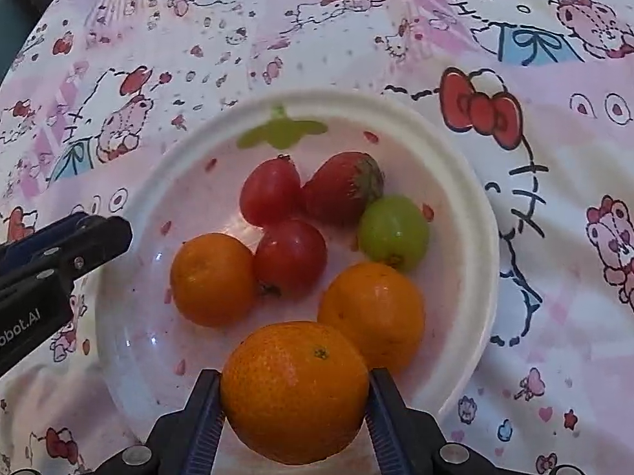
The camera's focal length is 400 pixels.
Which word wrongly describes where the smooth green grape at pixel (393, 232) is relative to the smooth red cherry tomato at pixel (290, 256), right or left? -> left
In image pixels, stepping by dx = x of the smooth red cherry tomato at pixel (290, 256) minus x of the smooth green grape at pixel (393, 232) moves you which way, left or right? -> left
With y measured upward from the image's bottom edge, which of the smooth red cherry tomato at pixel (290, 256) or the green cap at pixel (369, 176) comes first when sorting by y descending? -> the green cap
